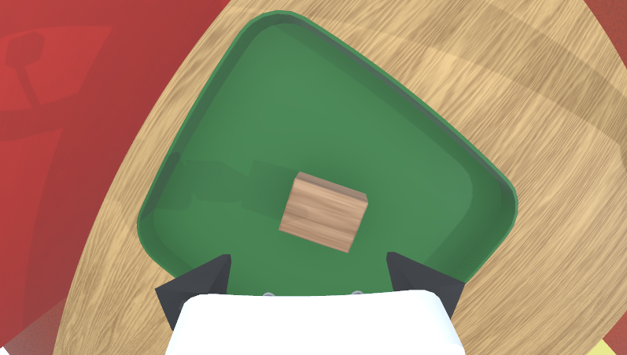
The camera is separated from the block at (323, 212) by 20.2 centimeters.
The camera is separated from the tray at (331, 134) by 21.6 centimeters.
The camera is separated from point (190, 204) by 23.9 centimeters.
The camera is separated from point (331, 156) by 22.0 centimeters.
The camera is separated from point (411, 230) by 22.6 centimeters.
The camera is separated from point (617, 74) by 17.7 centimeters.
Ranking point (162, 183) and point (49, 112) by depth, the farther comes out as point (49, 112).
